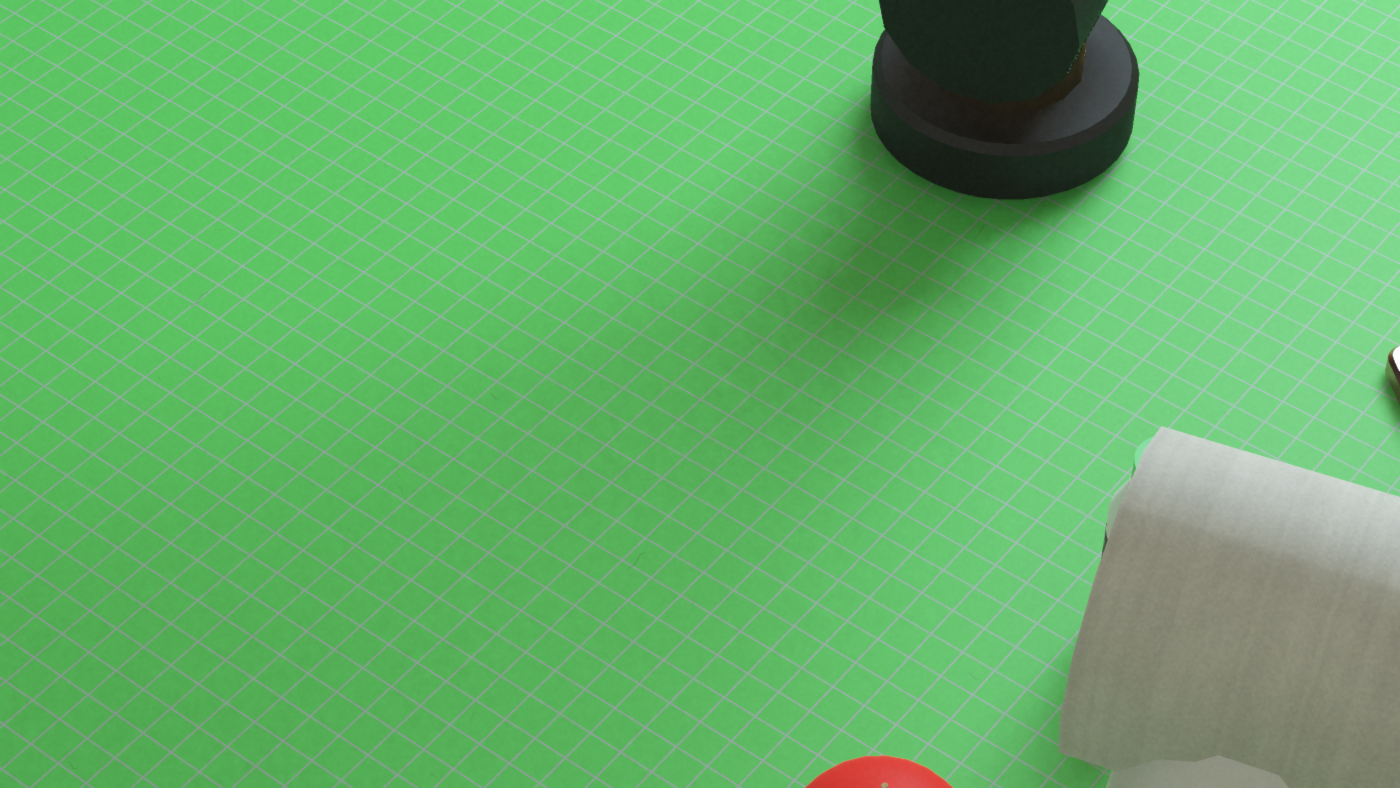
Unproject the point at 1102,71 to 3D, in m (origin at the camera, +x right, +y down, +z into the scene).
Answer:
(0.192, -0.154, 1.427)

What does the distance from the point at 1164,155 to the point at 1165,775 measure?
92.9cm

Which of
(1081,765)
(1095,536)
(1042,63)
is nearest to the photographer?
(1081,765)

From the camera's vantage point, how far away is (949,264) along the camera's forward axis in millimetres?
1385

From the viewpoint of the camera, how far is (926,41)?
137.4 cm

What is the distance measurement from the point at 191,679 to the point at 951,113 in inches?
17.70

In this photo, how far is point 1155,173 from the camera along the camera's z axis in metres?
1.43

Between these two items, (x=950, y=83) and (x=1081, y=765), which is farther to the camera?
(x=950, y=83)

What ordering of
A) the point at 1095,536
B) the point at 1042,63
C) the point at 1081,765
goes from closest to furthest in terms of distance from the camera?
the point at 1081,765
the point at 1095,536
the point at 1042,63

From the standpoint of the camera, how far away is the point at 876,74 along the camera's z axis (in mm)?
1430

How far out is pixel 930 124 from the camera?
4.596 feet

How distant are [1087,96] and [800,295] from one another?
0.17m

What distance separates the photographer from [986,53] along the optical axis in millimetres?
1364

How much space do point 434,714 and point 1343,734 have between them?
2.372ft

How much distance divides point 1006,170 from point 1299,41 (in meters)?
0.20

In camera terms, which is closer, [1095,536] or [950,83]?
[1095,536]

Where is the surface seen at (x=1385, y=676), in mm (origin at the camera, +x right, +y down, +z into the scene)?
(118, 49, 516)

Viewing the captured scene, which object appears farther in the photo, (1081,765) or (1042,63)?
(1042,63)

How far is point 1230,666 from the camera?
0.52 metres

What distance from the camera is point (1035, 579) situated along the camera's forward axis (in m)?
1.25

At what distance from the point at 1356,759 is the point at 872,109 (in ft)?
3.10

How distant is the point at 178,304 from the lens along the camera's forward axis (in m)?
1.37

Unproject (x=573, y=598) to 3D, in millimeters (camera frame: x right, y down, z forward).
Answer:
(-53, 85, 1247)
